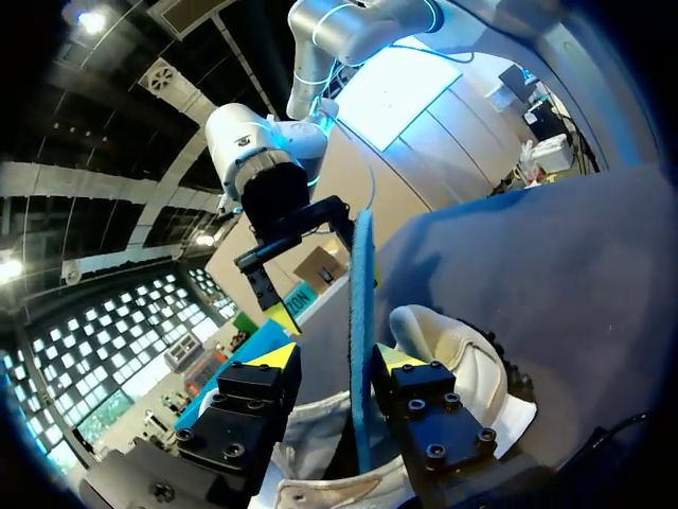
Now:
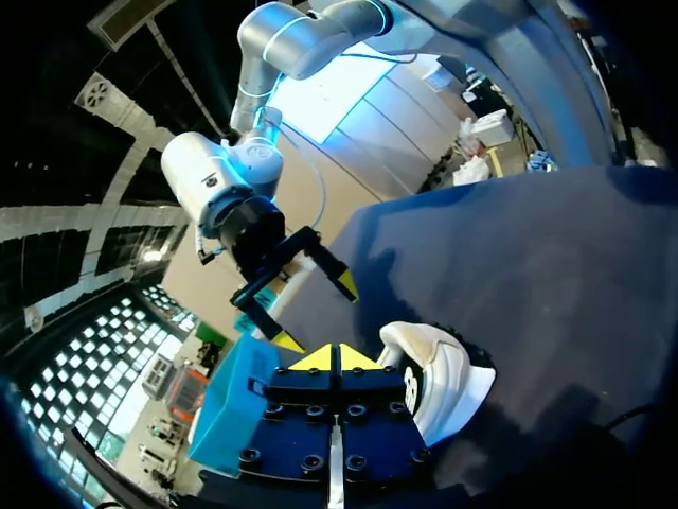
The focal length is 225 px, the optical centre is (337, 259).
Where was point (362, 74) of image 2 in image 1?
[425, 84]
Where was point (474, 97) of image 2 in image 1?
[535, 118]
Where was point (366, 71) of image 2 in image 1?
[428, 79]
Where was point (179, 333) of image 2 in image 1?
[217, 318]
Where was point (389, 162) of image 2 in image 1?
[449, 179]
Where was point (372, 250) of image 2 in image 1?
[418, 255]
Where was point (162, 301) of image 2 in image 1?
[207, 285]
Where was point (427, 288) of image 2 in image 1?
[468, 295]
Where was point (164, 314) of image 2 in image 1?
[207, 297]
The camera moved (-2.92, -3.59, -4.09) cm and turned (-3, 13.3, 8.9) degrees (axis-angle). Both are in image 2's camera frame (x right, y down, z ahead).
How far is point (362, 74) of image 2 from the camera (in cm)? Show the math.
Same point in image 1: (425, 84)
Lens distortion: too large to triangulate
Depth by eye ≈ 134.0 cm
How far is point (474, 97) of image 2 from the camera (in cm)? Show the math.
Same point in image 1: (535, 118)
Lens distortion: too large to triangulate
Depth by eye ≈ 149.6 cm
